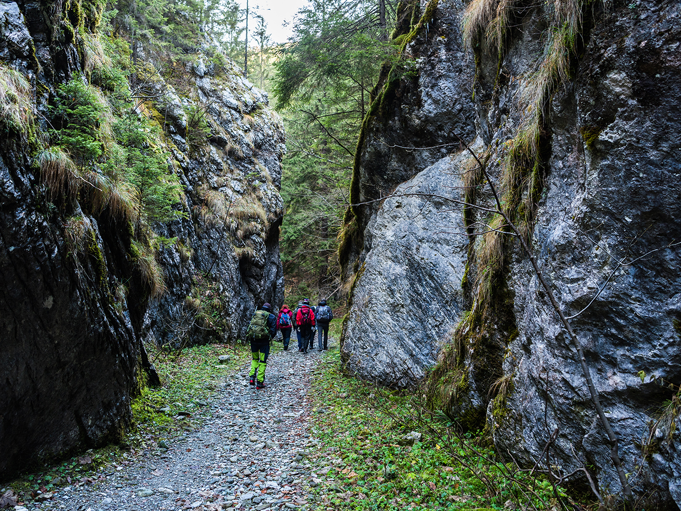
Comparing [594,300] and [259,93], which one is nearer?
[594,300]

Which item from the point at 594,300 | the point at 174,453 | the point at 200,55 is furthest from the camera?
the point at 200,55

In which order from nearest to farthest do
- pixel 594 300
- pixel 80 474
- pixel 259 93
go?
pixel 594 300, pixel 80 474, pixel 259 93

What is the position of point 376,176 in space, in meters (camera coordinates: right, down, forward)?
(1.06, -2.38, 11.66)

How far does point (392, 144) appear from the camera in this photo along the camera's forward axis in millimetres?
10932

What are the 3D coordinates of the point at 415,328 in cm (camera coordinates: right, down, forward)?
(165, 162, 859)

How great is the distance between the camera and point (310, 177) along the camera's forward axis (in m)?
25.5

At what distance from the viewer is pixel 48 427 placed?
16.4 feet

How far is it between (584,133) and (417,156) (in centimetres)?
677

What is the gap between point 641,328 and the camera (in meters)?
3.34

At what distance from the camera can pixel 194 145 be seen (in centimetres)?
1807

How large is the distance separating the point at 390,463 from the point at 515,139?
15.4 feet

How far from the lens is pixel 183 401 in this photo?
8348 millimetres

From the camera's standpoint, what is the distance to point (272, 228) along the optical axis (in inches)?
864

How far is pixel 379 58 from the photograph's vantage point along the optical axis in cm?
1102

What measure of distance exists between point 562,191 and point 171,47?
68.3 feet

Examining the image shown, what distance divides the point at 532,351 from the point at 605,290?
3.90 feet

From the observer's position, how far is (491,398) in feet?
17.6

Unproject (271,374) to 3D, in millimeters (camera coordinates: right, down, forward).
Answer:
(-2097, 3600, 11664)

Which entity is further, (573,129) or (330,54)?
(330,54)

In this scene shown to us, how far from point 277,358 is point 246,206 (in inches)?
325

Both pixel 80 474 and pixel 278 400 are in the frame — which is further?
pixel 278 400

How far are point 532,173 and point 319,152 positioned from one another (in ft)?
63.2
